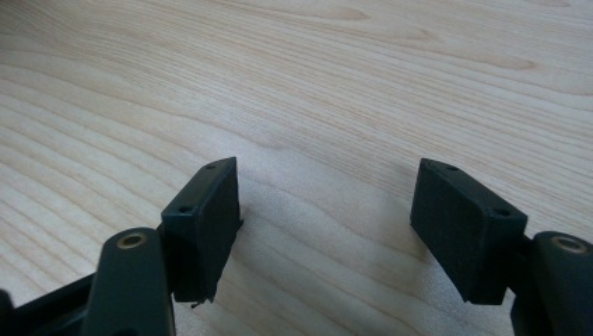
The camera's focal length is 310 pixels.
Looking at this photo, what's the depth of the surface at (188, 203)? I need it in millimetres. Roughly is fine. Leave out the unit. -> 68
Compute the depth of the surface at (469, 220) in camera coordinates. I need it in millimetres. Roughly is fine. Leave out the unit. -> 68
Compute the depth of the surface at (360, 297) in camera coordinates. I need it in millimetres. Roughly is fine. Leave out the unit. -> 97
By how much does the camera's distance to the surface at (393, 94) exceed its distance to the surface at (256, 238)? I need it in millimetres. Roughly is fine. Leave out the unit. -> 31
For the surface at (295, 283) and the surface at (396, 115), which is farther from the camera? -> surface at (396, 115)
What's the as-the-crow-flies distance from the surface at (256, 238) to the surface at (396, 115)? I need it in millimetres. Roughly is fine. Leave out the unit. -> 79
